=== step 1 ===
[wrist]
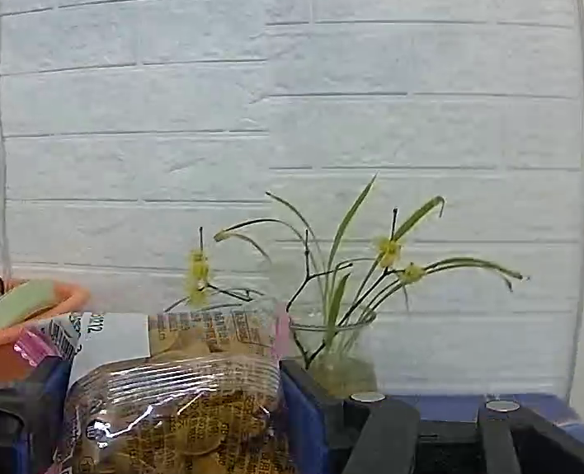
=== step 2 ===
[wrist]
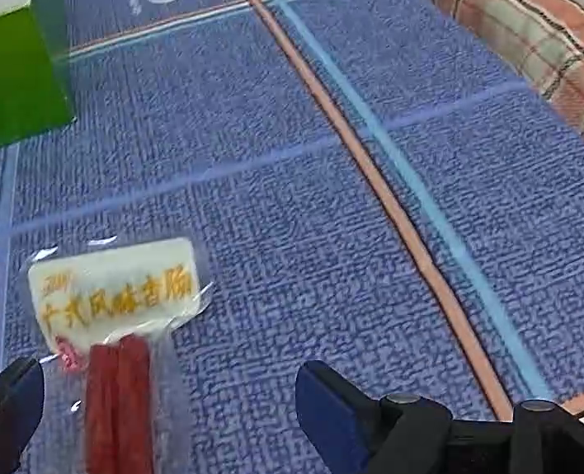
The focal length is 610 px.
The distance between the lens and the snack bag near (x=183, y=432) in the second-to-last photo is 11.6 cm.
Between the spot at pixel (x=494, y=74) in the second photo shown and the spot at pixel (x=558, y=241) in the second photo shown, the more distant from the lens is the spot at pixel (x=494, y=74) in the second photo shown.
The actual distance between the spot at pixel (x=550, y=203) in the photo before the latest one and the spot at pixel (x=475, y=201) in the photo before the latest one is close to 8.6 cm.
